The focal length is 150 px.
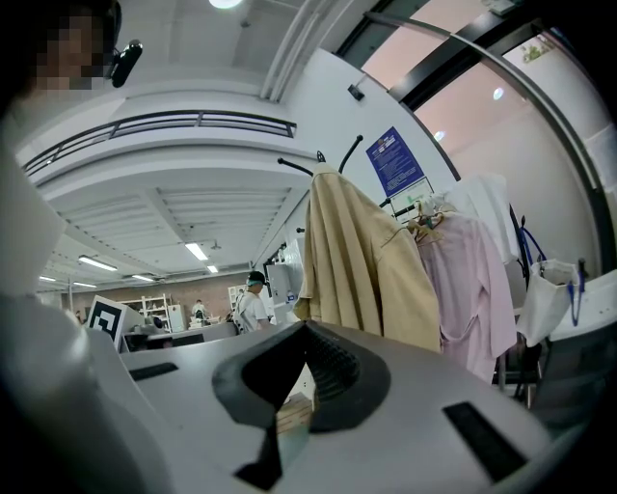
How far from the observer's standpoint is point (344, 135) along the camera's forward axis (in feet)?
3.841

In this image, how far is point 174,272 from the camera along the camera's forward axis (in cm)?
394.2

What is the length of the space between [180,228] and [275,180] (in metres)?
1.988

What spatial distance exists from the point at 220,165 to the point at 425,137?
5.052ft

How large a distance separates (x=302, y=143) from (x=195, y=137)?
109.9 centimetres

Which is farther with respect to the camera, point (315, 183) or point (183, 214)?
point (183, 214)

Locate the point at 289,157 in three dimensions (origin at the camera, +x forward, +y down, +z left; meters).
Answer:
(1.422, -1.011, 0.199)

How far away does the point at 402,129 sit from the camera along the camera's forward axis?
0.711 metres

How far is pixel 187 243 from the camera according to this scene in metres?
2.046

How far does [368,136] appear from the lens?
95.5 centimetres

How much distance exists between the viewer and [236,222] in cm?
257.0

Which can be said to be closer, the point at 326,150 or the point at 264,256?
the point at 326,150

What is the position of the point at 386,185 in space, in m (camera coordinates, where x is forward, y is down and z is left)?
(0.920, -0.464, -0.561)

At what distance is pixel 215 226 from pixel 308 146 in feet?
7.053

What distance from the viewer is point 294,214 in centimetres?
228.9

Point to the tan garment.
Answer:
[358, 260]

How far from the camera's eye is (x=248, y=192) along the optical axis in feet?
6.073

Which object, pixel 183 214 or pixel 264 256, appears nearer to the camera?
pixel 183 214
